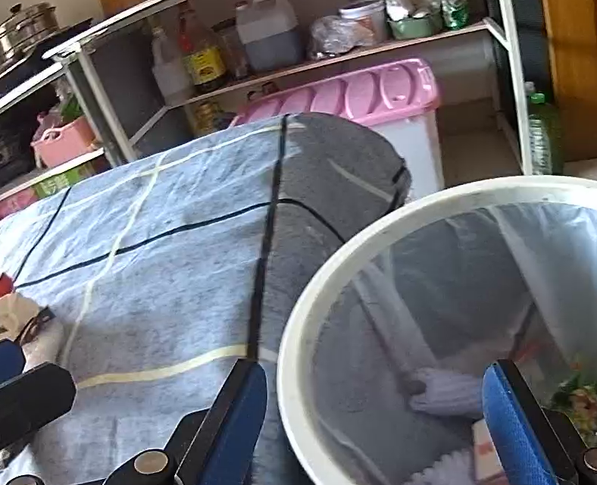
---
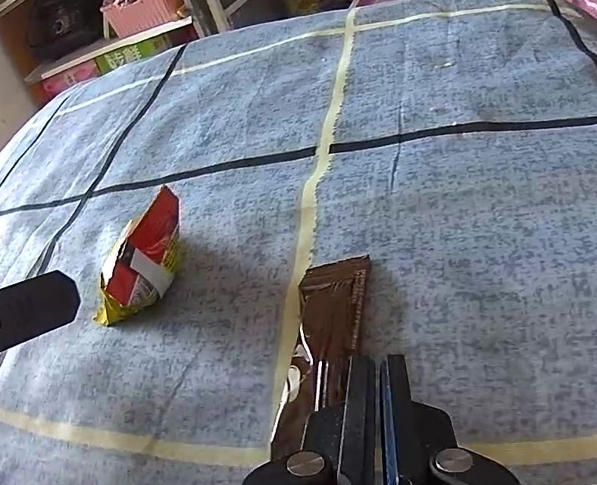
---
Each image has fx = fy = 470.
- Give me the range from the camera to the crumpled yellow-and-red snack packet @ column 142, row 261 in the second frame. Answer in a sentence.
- The depth is 0.179m.
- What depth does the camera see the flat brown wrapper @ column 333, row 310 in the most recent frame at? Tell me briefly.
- Looks like 0.160m.
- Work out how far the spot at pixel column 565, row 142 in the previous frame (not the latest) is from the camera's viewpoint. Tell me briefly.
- Close to 1.096m.
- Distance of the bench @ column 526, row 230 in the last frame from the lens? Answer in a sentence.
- The depth is 0.158m.
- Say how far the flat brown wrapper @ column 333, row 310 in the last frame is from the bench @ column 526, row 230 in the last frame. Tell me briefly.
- roughly 0.077m
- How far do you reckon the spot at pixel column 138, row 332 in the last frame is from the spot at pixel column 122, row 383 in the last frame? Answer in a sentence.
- It comes to 0.025m.
